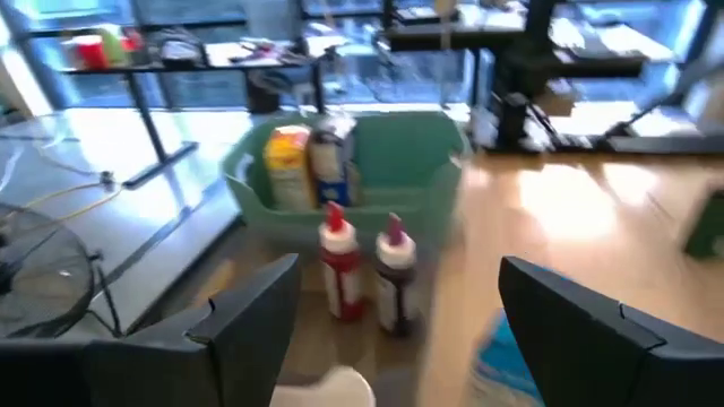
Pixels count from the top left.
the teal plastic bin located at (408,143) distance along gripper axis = 0.429 metres
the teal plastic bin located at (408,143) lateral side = right
